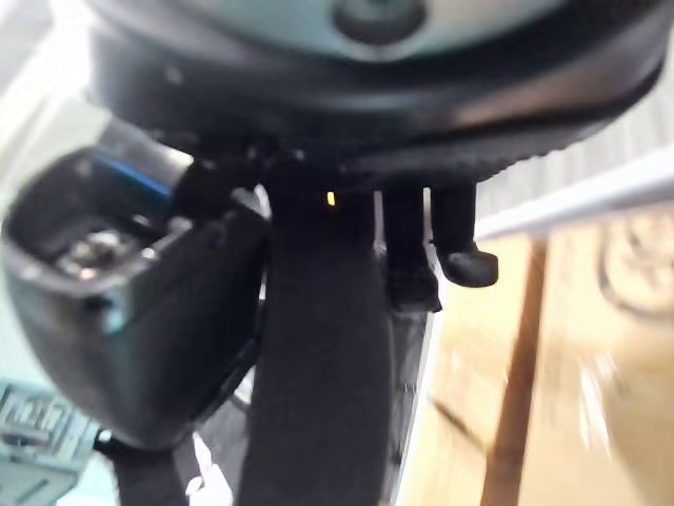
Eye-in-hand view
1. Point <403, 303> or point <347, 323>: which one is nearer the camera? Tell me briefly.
It's point <347, 323>.
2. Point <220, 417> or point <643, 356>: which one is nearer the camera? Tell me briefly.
It's point <220, 417>.
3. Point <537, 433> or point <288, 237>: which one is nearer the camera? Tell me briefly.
It's point <288, 237>.
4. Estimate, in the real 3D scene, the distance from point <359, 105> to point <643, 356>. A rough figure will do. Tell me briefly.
Roughly 10 in in a straight line.
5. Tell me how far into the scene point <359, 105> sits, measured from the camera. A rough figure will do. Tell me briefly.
Point <359, 105> sits about 2 in away.
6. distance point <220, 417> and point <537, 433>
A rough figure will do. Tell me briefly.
Roughly 10 in.
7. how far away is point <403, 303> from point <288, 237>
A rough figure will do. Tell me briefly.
Around 2 in.
